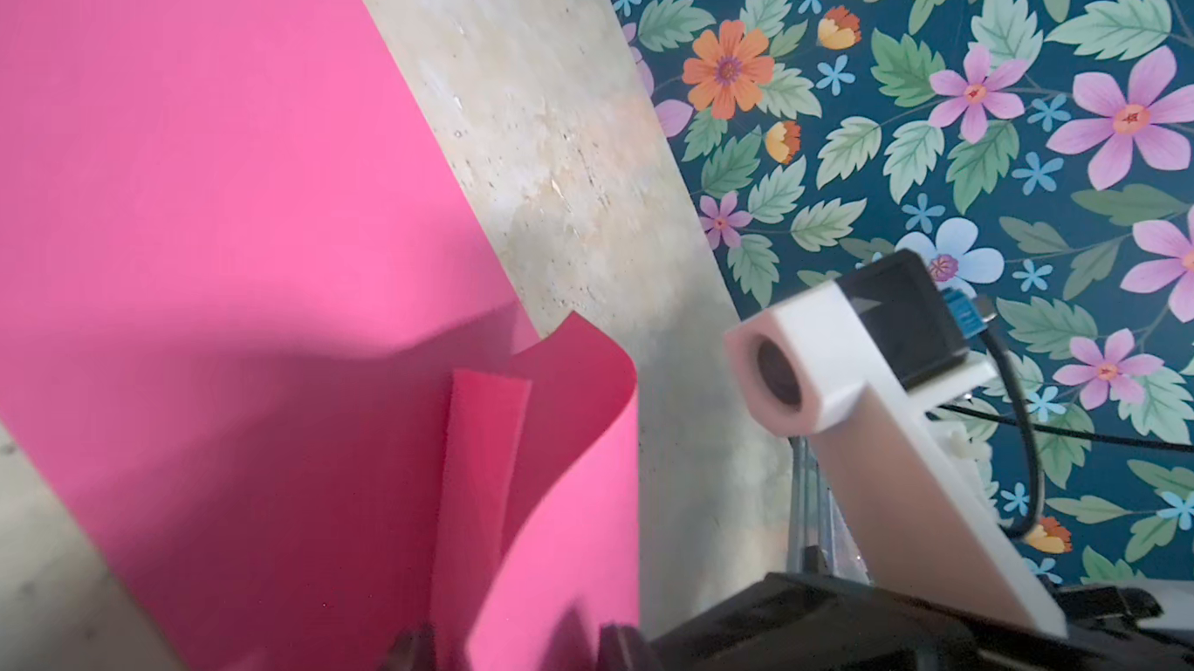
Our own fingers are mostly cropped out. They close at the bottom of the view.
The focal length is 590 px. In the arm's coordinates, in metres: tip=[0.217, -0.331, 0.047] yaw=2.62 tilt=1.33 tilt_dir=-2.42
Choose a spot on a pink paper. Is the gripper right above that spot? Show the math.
Pink paper: pixel (138, 174)
Going straight down, the gripper lands at: (526, 655)
Offset right in the image ~ -0.075 m
Offset up in the image ~ 0.066 m
Image right, in the arm's axes = (cos(yaw), sin(yaw)) = (cos(2.62), sin(2.62)) = (-0.867, 0.498)
Image up, in the arm's axes = (-sin(yaw), cos(yaw)) = (-0.498, -0.867)
Move = offset right * image right + offset up * image up = -0.075 * (-0.867, 0.498) + 0.066 * (-0.498, -0.867) = (0.032, -0.095) m
Target = tip + move = (0.217, -0.331) + (0.032, -0.095) = (0.249, -0.426) m
Distance to move = sqrt(0.032**2 + (-0.095)**2) = 0.100 m
Lined up (within 0.02 m)? 0.100 >= 0.02, so no
